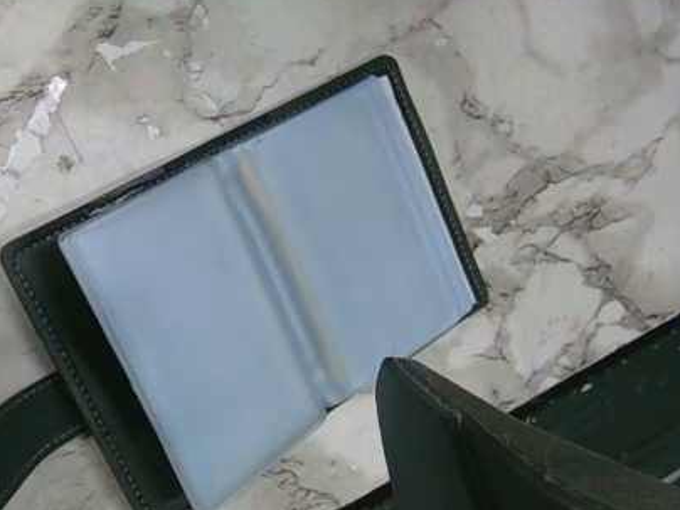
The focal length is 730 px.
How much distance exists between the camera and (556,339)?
33.0 centimetres

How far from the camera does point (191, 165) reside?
0.229 meters

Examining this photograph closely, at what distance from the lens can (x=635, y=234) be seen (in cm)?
35.9

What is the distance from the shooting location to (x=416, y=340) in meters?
0.274

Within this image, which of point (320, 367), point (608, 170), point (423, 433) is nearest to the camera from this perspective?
point (423, 433)

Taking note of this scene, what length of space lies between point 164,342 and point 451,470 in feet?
0.392

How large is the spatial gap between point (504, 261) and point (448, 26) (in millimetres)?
96

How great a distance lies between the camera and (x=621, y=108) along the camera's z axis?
355 mm

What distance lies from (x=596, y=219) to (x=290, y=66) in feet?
0.534

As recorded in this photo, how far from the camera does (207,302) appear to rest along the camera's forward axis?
0.224 meters

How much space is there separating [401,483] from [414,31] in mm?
198

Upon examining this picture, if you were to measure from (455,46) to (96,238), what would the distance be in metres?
0.170

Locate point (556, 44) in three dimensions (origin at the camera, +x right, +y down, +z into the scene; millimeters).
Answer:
(88, -88, 331)

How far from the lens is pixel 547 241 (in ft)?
1.076

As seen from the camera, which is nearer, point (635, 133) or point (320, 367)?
point (320, 367)

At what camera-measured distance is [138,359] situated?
0.663ft

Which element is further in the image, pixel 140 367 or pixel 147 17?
pixel 147 17

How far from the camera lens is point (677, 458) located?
0.373 meters

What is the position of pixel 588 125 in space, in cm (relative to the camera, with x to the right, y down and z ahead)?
(10.5, -5.6, 34.2)

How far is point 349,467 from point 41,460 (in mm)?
114

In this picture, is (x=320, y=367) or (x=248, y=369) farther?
(x=320, y=367)

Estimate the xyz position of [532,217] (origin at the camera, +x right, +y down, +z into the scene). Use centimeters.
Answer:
(7.8, -1.5, 32.3)

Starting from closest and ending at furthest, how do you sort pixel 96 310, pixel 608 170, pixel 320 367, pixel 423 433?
pixel 423 433 → pixel 96 310 → pixel 320 367 → pixel 608 170
